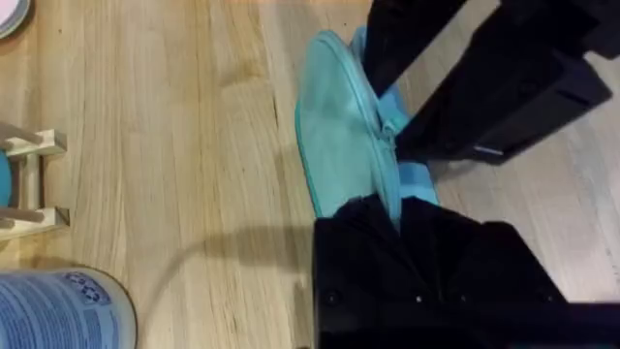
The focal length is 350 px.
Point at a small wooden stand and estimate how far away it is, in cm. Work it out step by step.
Location: (26, 145)
Edge pixels: (33, 133), (33, 233)
Apparent size = 233 - 133 = 100 px
Actual size ≈ 8.2 cm
Distance = focal length · actual size / apparent size = 350 · 8.2 / 100 = 28.7 cm
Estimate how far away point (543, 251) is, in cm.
26.5
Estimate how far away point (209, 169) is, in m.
0.297
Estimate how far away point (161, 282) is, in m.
0.279
